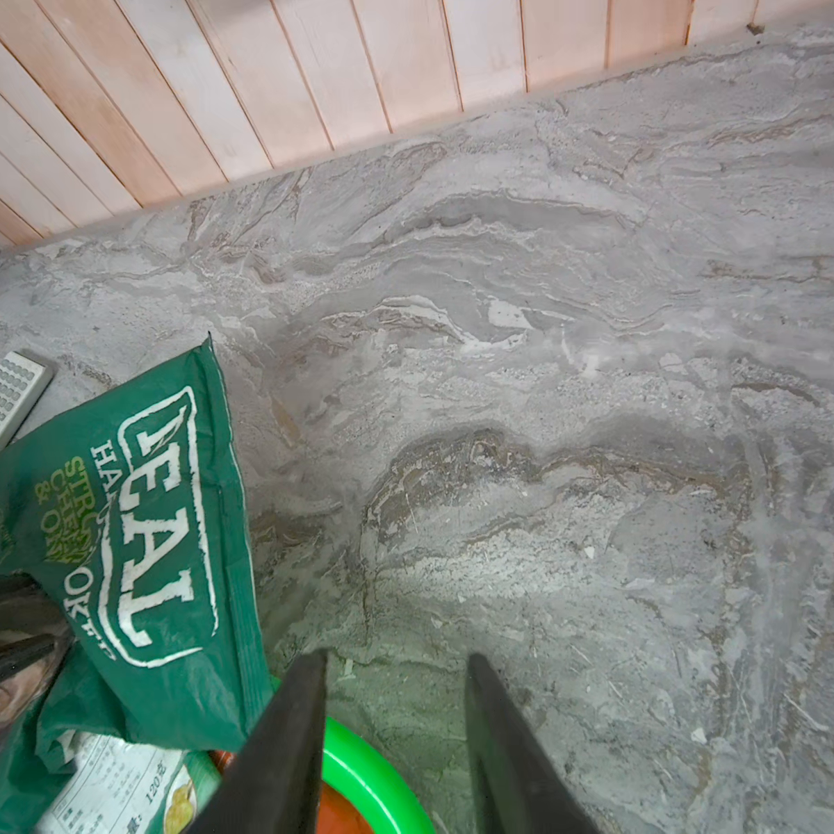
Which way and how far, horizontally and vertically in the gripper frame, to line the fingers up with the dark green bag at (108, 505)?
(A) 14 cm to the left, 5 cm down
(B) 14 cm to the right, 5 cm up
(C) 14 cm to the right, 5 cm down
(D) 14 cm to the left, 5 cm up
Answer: A
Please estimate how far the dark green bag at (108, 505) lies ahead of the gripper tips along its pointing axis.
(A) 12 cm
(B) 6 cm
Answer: A
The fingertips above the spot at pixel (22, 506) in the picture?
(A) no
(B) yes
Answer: A
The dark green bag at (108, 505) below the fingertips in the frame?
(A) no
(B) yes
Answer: A
